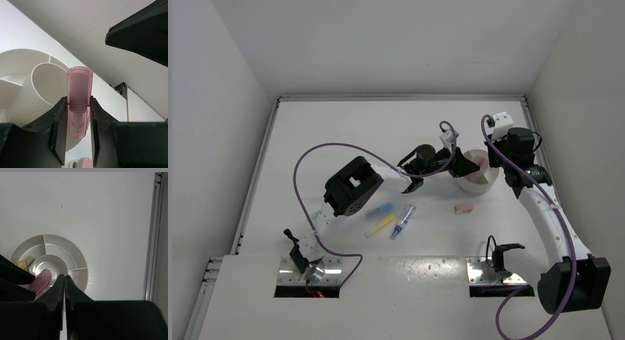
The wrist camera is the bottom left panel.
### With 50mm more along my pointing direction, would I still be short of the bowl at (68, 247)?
Yes.

